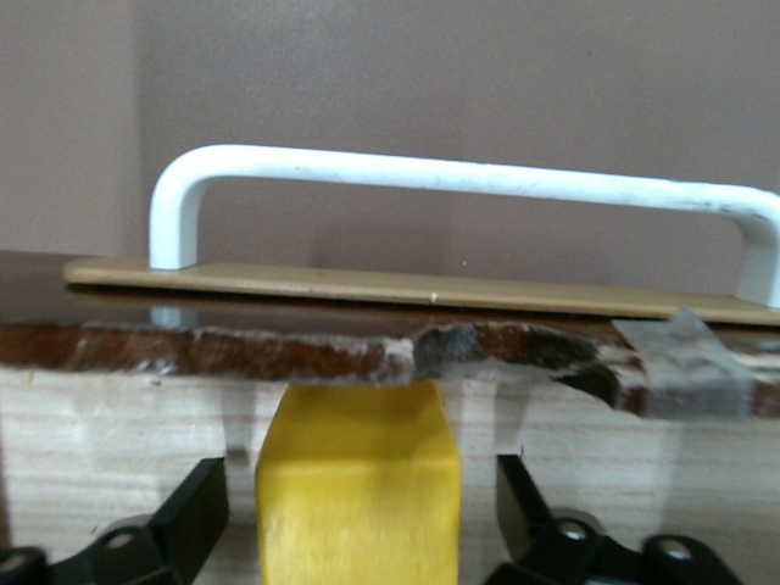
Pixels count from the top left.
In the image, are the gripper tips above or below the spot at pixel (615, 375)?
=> below
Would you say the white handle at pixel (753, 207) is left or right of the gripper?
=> right
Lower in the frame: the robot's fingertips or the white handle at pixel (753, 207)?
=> the robot's fingertips
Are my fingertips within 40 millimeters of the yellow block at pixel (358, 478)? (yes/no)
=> no
